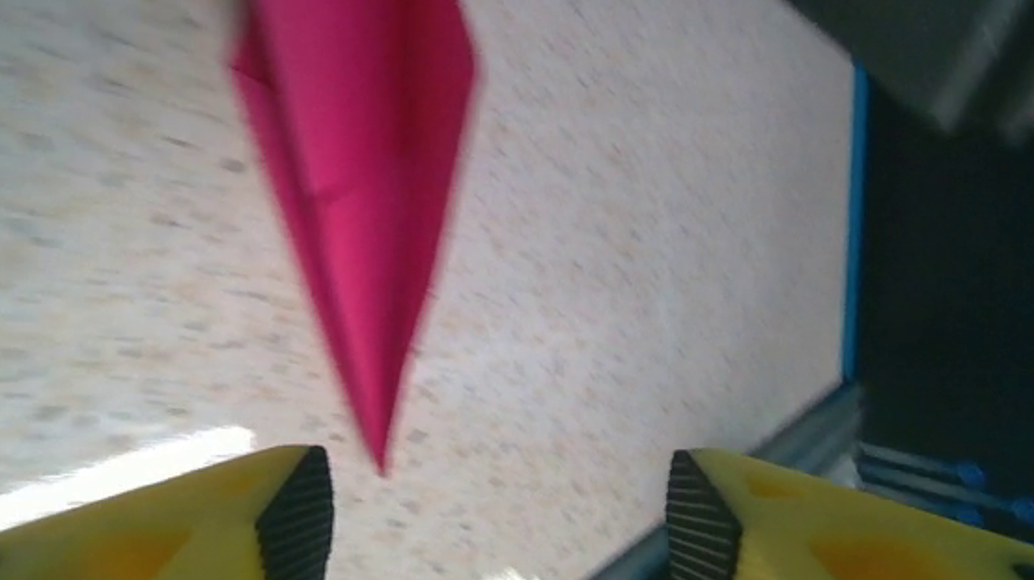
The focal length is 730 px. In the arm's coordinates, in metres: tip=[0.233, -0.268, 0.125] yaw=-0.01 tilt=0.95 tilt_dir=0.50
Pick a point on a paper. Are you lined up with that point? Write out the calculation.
Paper: at (353, 58)
Going straight down, the gripper lands at: (116, 340)
Error right in the image ≈ 0.060 m
Error up in the image ≈ 0.070 m
Image right, in the arm's axes = (cos(yaw), sin(yaw)) = (cos(-0.01), sin(-0.01)) = (1.000, -0.010)
Image up, in the arm's axes = (-sin(yaw), cos(yaw)) = (0.010, 1.000)
Move = error right × image right + error up × image up = 0.060 × (1.000, -0.010) + 0.070 × (0.010, 1.000) = (0.061, 0.069) m
Goal = tip + move = (0.233, -0.268) + (0.061, 0.069) = (0.294, -0.199) m
Distance to move = √(0.061² + 0.069²) = 0.092 m
Lined up (within 0.02 m)? 0.092 ≥ 0.02, so no
